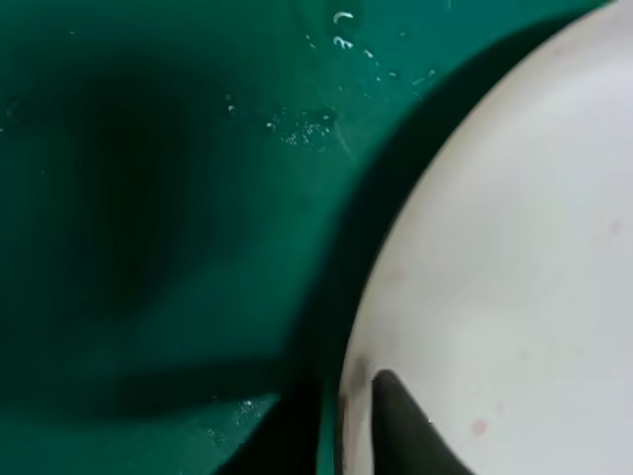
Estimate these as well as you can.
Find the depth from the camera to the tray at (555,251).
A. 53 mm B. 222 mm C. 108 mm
C
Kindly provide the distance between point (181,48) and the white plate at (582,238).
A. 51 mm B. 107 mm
B
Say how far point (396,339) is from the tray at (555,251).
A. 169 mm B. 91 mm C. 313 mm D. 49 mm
D
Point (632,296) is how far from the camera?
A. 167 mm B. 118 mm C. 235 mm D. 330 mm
B
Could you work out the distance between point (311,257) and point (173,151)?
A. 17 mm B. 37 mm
B
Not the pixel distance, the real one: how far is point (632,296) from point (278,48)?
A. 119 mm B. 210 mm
A
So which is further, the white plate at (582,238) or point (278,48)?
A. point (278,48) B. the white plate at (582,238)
B
